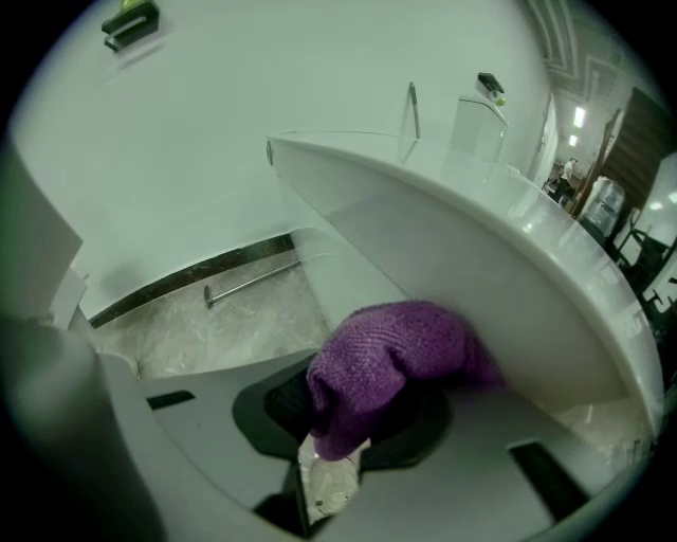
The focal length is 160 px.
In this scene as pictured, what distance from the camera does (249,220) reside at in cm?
61.1

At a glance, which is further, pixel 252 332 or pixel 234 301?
pixel 234 301

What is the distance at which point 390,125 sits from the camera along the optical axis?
571 mm

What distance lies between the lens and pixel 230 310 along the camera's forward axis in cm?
54.9

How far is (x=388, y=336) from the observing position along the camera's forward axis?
2.73 inches

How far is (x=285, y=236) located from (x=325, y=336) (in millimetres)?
495

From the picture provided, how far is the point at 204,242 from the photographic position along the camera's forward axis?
1.860 ft

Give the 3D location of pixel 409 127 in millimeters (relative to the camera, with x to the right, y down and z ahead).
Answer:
(337, -712, 604)

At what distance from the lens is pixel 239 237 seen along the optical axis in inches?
25.05

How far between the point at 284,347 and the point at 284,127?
29.59 inches

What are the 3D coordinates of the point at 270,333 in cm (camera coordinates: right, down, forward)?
(-24.3, 21.5, 49.6)

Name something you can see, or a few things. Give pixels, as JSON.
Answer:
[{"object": "white bowl wall", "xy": [467, 285]}, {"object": "cloth", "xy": [395, 359]}]

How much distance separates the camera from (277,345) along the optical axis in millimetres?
469

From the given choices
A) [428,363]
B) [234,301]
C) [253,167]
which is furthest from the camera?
[234,301]

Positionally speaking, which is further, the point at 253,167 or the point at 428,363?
the point at 253,167

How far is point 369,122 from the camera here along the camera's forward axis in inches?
20.98

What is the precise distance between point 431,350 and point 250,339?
57.9cm

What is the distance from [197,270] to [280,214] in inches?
19.30
